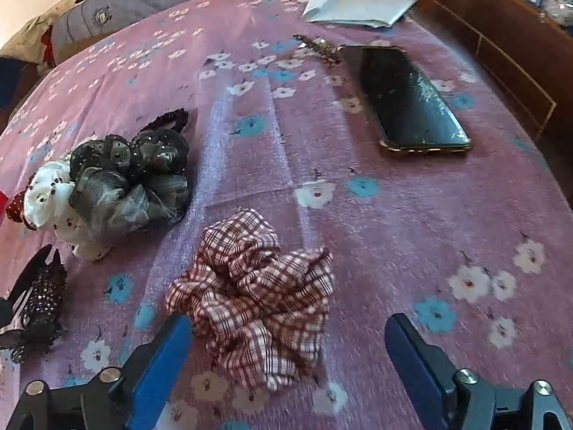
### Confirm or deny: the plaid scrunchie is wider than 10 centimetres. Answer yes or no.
no

